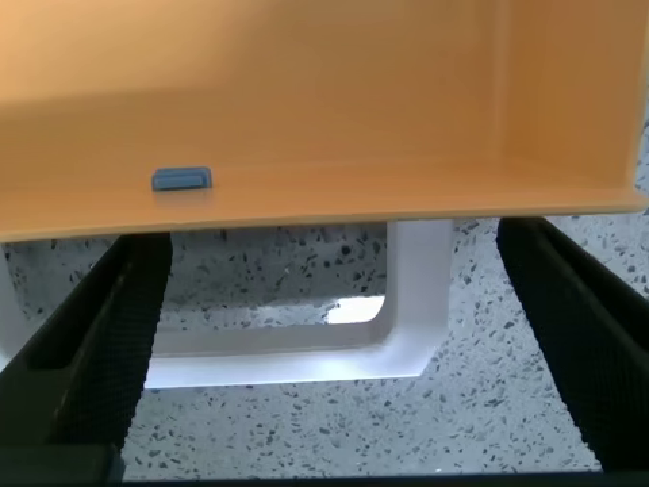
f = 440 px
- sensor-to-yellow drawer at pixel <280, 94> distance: 131 mm.
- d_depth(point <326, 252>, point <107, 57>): 32 mm.
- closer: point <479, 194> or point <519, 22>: Point <479, 194>.
